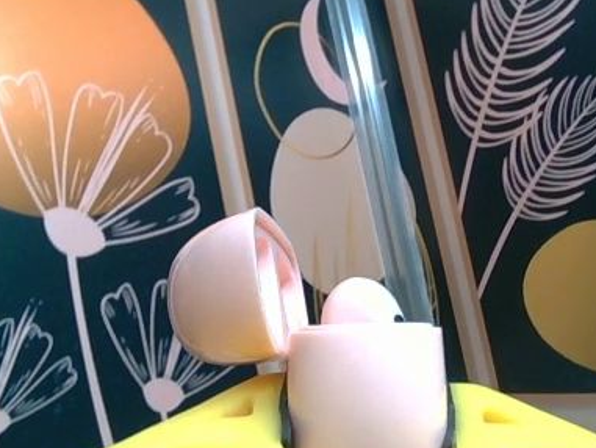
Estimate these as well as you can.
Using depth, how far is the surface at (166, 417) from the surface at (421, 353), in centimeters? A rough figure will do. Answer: Looks like 57 cm.
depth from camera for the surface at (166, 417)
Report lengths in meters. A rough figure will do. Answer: Somewhere near 0.60 m.
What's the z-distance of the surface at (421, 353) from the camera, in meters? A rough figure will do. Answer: Approximately 0.07 m.
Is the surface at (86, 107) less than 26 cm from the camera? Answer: No
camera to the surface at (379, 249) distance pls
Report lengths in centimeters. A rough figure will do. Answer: It's 87 cm away.
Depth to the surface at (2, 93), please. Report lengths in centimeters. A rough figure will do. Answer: Roughly 54 cm from the viewpoint.
